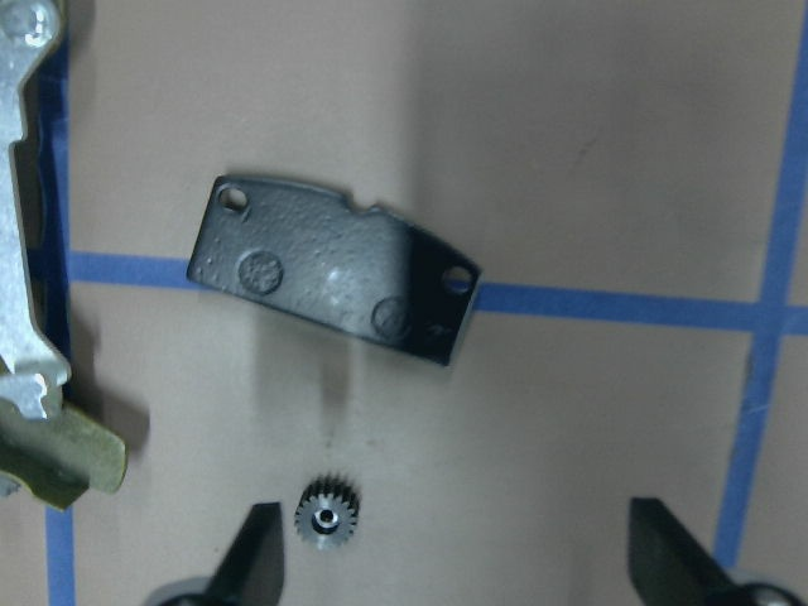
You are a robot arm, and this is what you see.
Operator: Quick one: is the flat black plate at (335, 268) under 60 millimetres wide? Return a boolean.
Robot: True
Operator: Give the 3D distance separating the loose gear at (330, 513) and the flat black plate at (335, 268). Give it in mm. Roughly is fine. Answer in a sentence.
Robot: The actual distance between the loose gear at (330, 513) and the flat black plate at (335, 268) is close to 90 millimetres.
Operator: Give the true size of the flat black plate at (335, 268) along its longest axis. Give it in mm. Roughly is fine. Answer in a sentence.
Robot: From one end to the other, the flat black plate at (335, 268) is roughly 89 millimetres.
